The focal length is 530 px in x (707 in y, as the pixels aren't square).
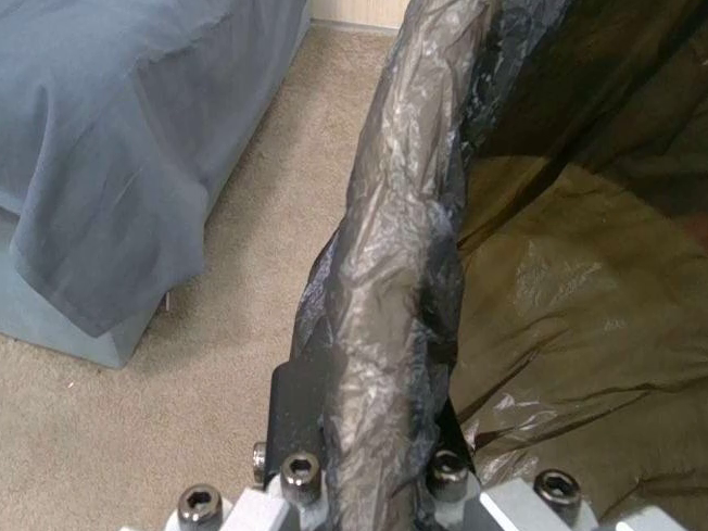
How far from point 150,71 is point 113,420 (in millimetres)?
285

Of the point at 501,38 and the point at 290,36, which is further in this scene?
the point at 290,36

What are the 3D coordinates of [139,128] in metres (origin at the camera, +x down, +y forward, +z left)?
(-0.087, 0.439, 0.182)

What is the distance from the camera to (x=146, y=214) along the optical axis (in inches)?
17.84

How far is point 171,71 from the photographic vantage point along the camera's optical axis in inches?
19.25

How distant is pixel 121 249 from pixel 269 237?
29.9 centimetres

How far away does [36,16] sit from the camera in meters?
0.451

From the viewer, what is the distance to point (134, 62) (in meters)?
0.442

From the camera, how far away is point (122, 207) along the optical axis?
17.24 inches

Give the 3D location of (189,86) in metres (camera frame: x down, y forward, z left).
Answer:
(-0.133, 0.520, 0.164)

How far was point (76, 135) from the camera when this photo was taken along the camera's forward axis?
0.403 m

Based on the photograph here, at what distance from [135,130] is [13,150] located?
9.4 centimetres

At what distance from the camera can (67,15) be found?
1.486 feet

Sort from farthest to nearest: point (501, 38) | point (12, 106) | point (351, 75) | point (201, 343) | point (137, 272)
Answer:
point (351, 75) → point (201, 343) → point (137, 272) → point (12, 106) → point (501, 38)

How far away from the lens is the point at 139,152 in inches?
17.26

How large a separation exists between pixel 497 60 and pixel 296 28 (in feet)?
2.584

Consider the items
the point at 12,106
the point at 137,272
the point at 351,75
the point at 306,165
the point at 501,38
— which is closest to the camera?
the point at 501,38

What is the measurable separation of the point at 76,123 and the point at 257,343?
290mm

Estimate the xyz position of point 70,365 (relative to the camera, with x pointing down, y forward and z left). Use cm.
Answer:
(8.8, 59.0, 33.3)

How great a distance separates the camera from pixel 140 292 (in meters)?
0.481

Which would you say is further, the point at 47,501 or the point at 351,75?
the point at 351,75

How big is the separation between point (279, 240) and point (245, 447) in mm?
253
